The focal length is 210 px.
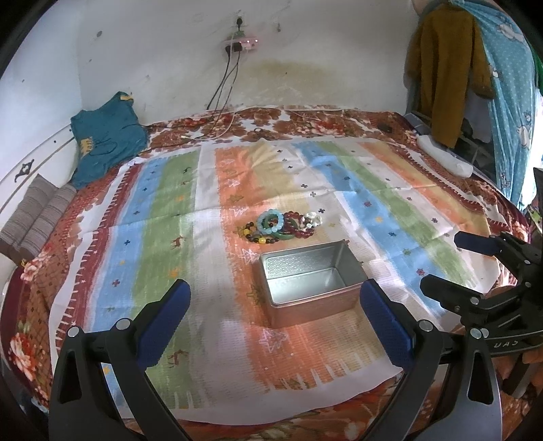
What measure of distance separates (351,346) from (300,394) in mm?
102

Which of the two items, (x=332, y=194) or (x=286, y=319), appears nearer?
(x=286, y=319)

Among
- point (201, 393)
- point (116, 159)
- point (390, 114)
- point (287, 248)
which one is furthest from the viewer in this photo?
point (390, 114)

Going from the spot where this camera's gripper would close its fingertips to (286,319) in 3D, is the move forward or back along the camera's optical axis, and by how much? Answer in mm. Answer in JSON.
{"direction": "forward", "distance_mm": 135}

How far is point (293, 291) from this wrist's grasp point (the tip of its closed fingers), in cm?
21.2

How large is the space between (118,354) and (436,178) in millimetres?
1049

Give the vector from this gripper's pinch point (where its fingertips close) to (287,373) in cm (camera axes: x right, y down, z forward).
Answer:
(1.6, 15.5, 8.4)

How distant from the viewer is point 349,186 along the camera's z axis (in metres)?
0.573

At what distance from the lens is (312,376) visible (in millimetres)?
209

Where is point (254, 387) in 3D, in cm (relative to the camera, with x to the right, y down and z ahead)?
(-2.6, 19.9, 19.6)

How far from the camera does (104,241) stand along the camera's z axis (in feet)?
1.246

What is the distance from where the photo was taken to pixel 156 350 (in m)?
0.066

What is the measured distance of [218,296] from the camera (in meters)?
0.309

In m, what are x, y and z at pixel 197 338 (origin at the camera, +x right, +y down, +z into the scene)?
(-0.111, 0.165, 0.252)

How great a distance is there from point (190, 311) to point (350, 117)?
1.254m

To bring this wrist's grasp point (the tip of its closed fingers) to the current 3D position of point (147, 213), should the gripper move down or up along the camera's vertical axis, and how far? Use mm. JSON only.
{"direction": "up", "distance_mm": 62}

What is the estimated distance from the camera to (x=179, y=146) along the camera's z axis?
781 millimetres

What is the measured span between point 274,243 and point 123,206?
17.89 inches

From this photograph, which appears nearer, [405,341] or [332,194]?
[405,341]

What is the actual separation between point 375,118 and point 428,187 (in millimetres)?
679

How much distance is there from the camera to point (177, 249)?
38.3cm

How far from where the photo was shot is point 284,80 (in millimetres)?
962

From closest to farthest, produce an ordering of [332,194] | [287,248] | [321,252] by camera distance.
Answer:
[321,252] < [287,248] < [332,194]

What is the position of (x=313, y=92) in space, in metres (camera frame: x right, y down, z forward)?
(0.224, -0.771, 1.036)

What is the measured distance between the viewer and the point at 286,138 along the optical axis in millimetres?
873

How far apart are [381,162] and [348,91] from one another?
0.643m
